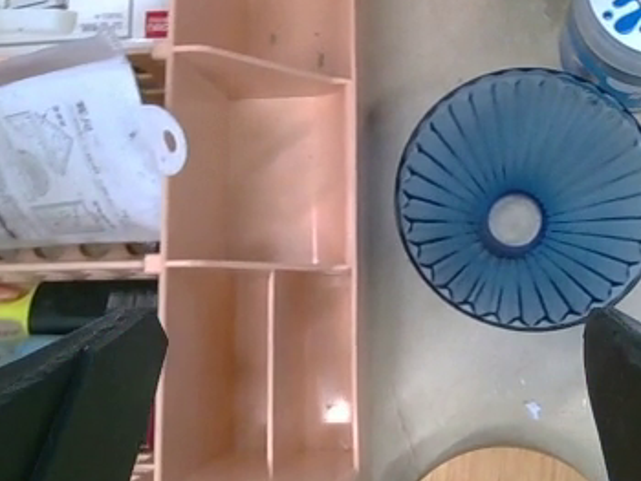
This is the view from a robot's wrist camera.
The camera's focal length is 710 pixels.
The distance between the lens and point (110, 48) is 9.9 inches.
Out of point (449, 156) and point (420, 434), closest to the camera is point (449, 156).
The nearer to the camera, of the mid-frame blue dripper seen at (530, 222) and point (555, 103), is point (555, 103).
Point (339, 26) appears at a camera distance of 13.7 inches.
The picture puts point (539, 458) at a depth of 11.4 inches.
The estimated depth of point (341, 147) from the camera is 12.3 inches.
